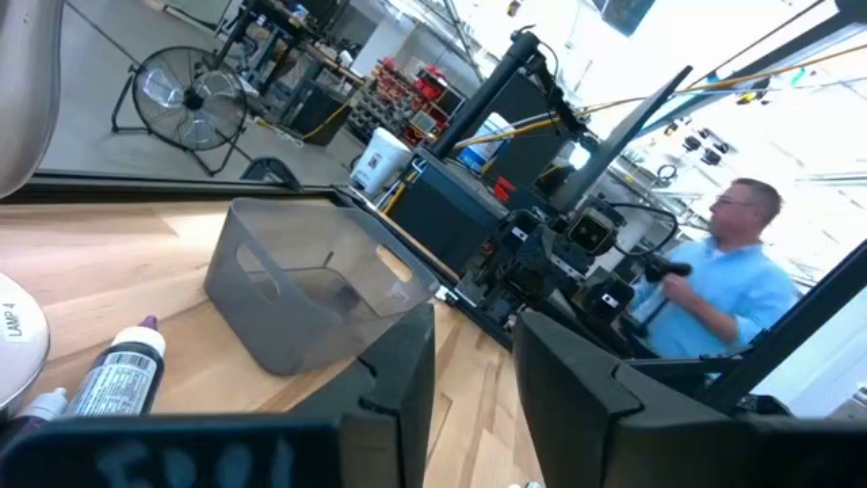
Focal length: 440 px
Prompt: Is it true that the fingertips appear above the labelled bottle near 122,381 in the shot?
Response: yes

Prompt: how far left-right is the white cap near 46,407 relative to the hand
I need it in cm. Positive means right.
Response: -19

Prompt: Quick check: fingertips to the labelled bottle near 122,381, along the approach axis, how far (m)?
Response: 0.08

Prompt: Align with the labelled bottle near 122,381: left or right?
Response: left

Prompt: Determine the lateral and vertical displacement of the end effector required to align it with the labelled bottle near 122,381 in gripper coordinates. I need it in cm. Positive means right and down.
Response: (-17, 8)

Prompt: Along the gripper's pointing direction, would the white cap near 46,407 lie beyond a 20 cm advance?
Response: no

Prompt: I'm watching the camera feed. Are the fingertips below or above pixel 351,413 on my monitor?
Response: above

